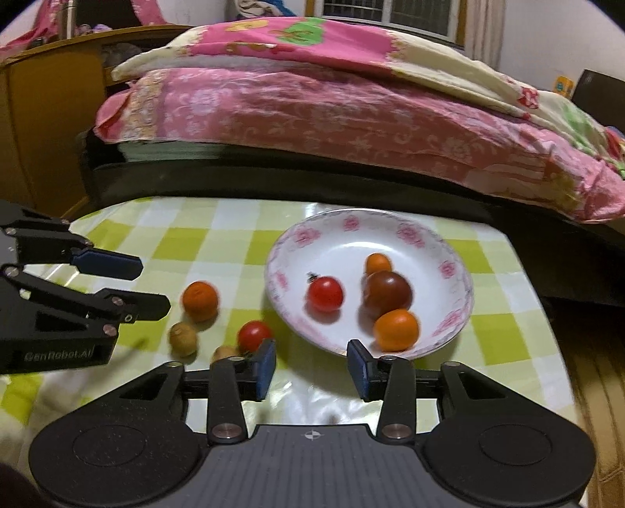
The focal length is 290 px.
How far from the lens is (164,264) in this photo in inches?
11.14

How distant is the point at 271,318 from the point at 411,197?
0.230m

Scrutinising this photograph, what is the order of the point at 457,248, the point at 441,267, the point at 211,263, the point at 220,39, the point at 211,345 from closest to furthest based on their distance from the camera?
1. the point at 211,345
2. the point at 441,267
3. the point at 211,263
4. the point at 457,248
5. the point at 220,39

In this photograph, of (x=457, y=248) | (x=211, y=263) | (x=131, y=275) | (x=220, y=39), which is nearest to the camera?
(x=131, y=275)

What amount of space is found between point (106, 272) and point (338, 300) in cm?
17.6

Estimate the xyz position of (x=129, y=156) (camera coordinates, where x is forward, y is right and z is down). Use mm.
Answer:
(380, -308, -200)

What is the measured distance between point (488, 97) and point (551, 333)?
0.309 m

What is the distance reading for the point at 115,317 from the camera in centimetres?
12.5

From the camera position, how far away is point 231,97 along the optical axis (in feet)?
0.998

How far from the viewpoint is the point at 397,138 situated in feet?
1.018

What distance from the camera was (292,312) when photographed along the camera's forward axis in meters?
0.221

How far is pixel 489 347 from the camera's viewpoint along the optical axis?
222 mm

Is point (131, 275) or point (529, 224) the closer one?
point (131, 275)

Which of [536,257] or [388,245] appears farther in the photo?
[536,257]

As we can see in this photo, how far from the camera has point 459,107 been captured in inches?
11.44

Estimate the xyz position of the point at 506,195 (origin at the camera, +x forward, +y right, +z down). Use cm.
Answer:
(32.5, 26.6, -11.2)

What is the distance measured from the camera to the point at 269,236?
1.061ft

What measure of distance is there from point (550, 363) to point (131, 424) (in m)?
0.311

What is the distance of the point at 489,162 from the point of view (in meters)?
0.301

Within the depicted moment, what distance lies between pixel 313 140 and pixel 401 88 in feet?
0.441

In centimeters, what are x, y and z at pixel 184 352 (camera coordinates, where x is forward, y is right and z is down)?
(20.2, -9.9, 5.8)

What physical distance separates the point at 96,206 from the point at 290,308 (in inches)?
16.80

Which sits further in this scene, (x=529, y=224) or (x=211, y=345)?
(x=529, y=224)
